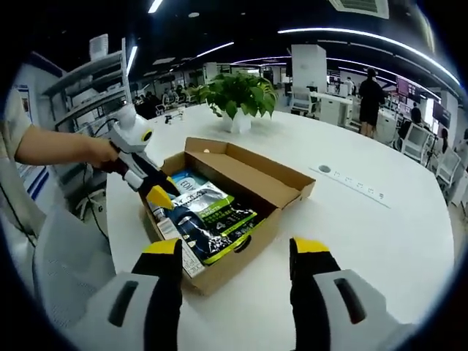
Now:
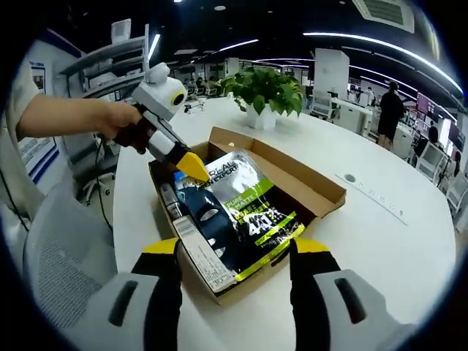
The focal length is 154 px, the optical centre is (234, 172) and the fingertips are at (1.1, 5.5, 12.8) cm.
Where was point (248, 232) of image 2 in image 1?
[215, 227]
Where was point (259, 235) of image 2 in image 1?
[225, 228]
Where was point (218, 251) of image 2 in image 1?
[191, 243]
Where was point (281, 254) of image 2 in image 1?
[244, 242]
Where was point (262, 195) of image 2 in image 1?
[232, 201]
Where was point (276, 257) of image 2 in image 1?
[240, 245]
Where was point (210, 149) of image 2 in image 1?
[186, 158]
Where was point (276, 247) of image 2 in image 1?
[239, 237]
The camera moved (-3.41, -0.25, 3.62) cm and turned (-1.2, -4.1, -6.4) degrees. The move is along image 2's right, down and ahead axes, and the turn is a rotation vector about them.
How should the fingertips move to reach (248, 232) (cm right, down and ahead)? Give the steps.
Same point in image 1: (215, 227)
Lens distortion: too large to triangulate
Depth ≈ 17.6 cm
Right of the camera ≈ 1.6 cm
Down from the camera ≈ 7.2 cm
From the fingertips = (right, down, depth) - fingertips = (1.6, 7.2, 17.6) - (1.1, 5.5, 12.8) = (0.5, 1.7, 4.8) cm
If I closed now, would that point be between the fingertips? no
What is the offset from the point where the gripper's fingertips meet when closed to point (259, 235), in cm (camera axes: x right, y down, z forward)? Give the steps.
Same point in image 1: (225, 228)
Lens distortion: too large to triangulate
Depth ≈ 17.1 cm
Right of the camera ≈ 3.0 cm
Down from the camera ≈ 7.5 cm
From the fingertips = (right, down, depth) - fingertips = (3.0, 7.5, 17.1) - (1.1, 5.5, 12.8) = (1.9, 2.0, 4.3) cm
If I closed now, would that point be between the fingertips? no
